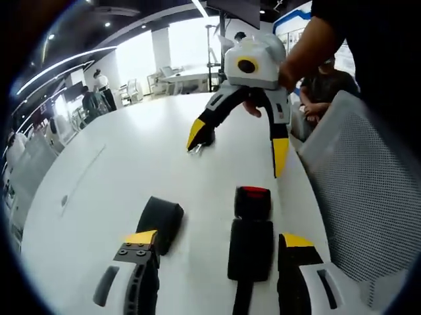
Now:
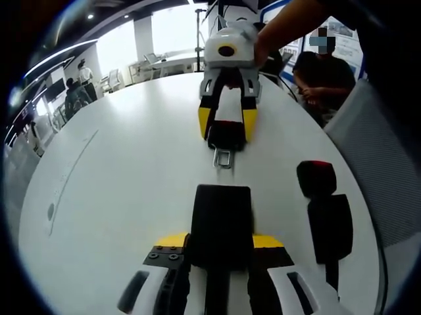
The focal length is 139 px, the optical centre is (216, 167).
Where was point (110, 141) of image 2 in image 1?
[116, 154]
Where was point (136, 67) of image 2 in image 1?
[154, 77]
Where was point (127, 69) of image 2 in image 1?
[146, 79]
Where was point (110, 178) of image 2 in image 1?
[111, 182]
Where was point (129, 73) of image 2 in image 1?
[148, 83]
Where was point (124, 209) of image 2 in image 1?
[116, 203]
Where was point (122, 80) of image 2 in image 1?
[140, 89]
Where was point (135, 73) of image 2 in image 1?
[154, 84]
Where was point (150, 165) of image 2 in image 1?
[137, 176]
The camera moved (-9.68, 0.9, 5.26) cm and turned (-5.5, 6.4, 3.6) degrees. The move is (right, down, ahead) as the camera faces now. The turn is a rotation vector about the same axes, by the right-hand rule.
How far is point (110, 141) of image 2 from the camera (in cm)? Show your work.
In image 1: (116, 154)
Lens distortion: too large to triangulate
Depth ≈ 23.5 cm
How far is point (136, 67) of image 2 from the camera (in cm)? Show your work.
In image 1: (154, 77)
Lens distortion: too large to triangulate
Depth ≈ 281.3 cm
